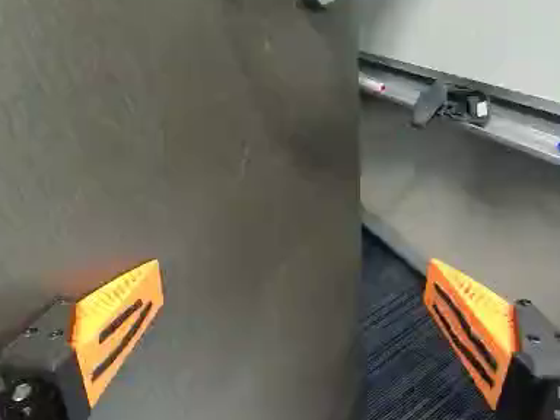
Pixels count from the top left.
As for the metal tray @ (521,131) and the point at (451,407), the farther away is the point at (451,407).
In this photo, of the point at (473,177) and the point at (553,113), the one closer to the camera is the point at (553,113).
As far as I can tell, the point at (382,301) is 114 cm from the camera.
The image puts the point at (477,368) at a depth of 13 cm.
The front-to-back separation from the point at (40,395) back to the point at (379,401) is 81 cm.
The segment joining the metal tray @ (521,131) and the point at (451,407) has a length of 69 cm.
